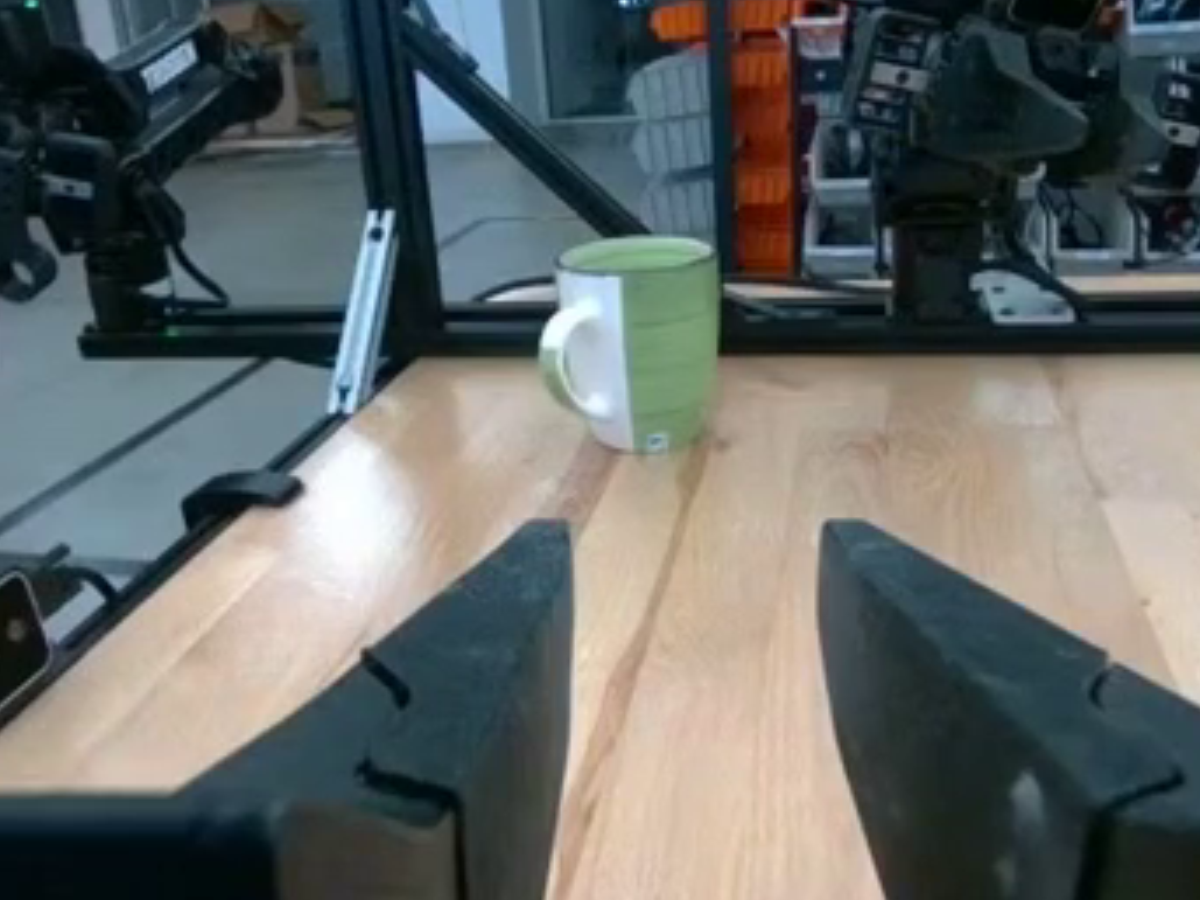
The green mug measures 92 mm across.
